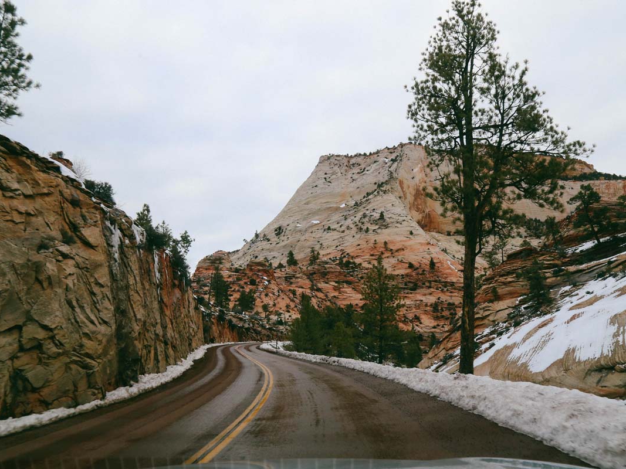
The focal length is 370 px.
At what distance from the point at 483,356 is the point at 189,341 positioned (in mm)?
24549

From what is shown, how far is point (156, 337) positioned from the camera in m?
17.9

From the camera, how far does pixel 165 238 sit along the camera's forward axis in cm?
2171

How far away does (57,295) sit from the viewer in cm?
955

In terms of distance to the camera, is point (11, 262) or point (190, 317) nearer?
point (11, 262)

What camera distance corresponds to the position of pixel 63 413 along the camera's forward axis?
8.37 meters

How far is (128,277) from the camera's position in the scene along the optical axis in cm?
1466

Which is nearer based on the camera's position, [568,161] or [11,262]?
[11,262]

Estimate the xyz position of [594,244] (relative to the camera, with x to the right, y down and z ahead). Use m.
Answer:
(24.06, 0.89, 31.56)

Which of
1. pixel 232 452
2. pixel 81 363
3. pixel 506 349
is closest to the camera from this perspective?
pixel 232 452

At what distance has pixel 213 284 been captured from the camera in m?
79.6

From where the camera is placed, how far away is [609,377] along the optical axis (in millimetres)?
10982

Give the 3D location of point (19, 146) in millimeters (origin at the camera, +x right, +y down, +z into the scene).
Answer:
(-8071, -2421, 10044)

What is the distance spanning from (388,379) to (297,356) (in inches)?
830

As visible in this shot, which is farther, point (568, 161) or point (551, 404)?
point (568, 161)

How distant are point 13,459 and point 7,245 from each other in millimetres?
5140

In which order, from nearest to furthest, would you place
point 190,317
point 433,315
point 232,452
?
1. point 232,452
2. point 190,317
3. point 433,315

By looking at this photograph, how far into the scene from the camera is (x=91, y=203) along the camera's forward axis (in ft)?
40.9

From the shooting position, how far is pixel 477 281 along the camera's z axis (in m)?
49.0

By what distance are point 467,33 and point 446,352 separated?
2515 cm

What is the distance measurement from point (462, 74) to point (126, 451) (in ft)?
50.3

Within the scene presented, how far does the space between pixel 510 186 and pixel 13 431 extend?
15488 mm

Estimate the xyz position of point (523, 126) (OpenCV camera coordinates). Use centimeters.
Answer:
(739, -379, 1295)
